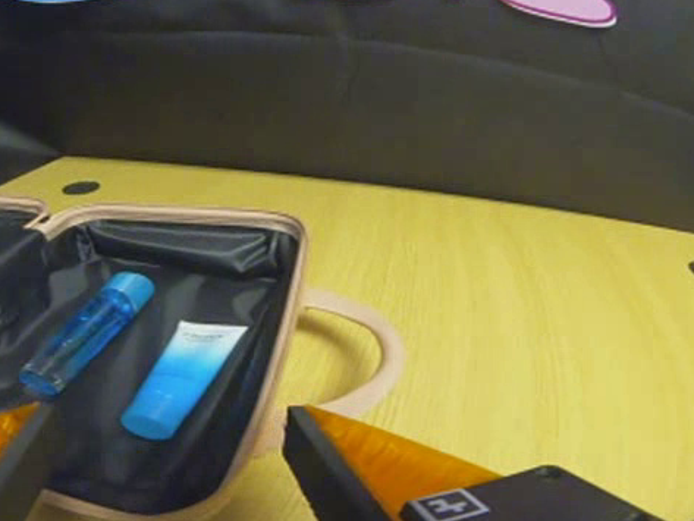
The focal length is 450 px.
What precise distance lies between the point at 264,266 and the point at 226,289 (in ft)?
0.14

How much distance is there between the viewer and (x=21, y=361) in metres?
0.26

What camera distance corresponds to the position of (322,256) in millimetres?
458

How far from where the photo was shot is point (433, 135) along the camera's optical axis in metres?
0.56

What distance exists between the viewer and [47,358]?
26.4 cm

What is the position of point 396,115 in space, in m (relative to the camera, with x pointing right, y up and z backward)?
(0.080, 0.205, -0.543)

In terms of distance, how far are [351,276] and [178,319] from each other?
0.17m

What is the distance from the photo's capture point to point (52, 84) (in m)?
0.51

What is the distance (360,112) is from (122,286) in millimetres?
384

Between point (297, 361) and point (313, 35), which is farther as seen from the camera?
point (313, 35)

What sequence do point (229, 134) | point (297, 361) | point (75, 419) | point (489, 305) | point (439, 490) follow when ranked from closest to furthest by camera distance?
point (439, 490) → point (75, 419) → point (297, 361) → point (489, 305) → point (229, 134)

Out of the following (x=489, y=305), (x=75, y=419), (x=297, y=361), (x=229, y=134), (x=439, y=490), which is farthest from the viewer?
(x=229, y=134)

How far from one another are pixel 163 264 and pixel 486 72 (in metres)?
0.46

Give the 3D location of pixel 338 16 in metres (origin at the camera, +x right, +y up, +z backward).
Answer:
(0.024, 0.313, -0.443)

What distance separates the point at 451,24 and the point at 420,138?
0.618 feet

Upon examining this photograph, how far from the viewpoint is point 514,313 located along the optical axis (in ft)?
1.38

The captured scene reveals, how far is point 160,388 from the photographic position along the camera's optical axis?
275 millimetres

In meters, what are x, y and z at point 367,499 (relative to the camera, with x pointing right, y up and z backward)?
(0.012, -0.063, -0.092)

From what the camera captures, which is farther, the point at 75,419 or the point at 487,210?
the point at 487,210

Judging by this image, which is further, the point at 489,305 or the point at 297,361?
the point at 489,305

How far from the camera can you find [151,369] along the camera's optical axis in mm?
299

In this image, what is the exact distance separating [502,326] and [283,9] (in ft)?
1.45

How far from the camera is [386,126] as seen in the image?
55.8 centimetres
